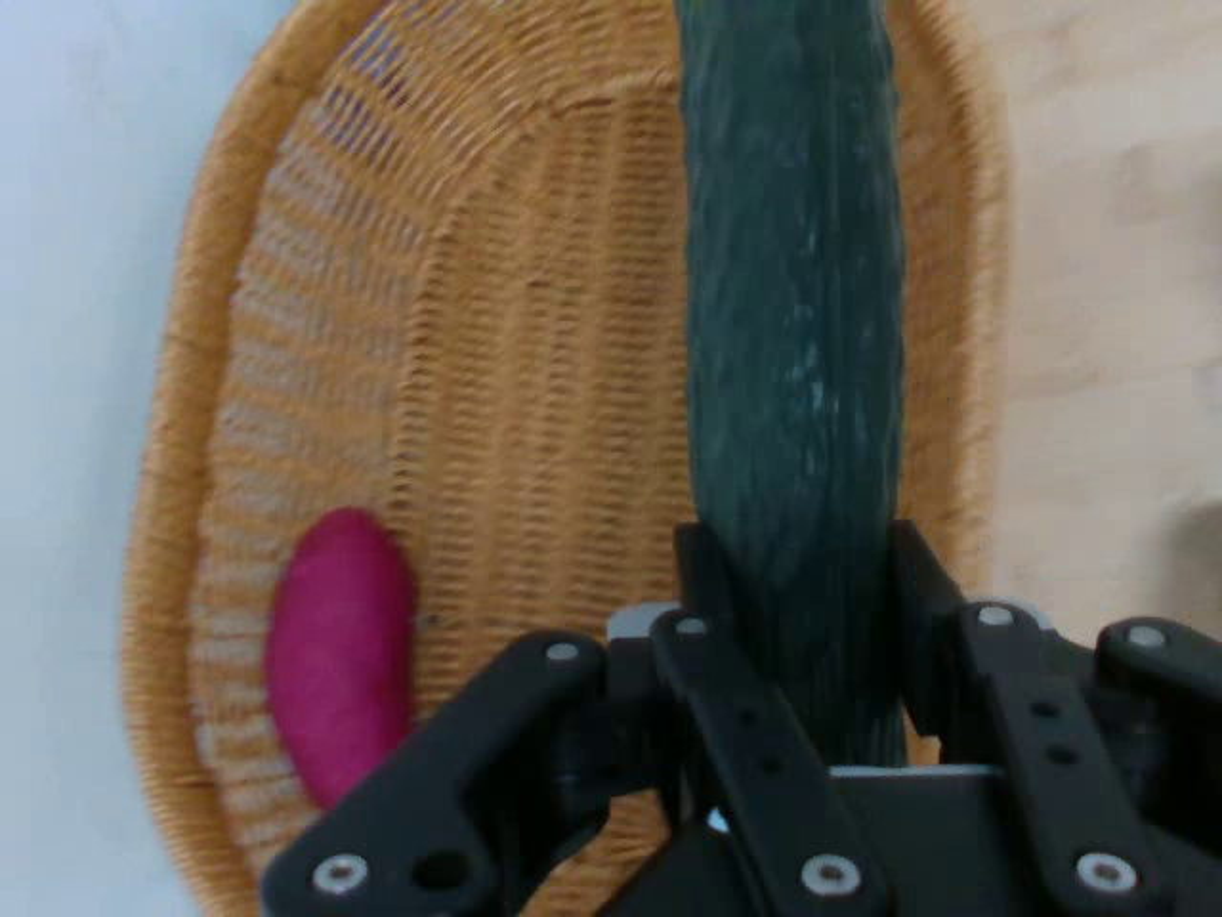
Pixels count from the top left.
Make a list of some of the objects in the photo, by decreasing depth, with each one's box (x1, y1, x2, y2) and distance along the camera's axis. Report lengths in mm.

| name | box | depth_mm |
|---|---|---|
| brown wicker basket | [124, 0, 1008, 915] | 436 |
| red sweet potato | [265, 508, 416, 808] | 373 |

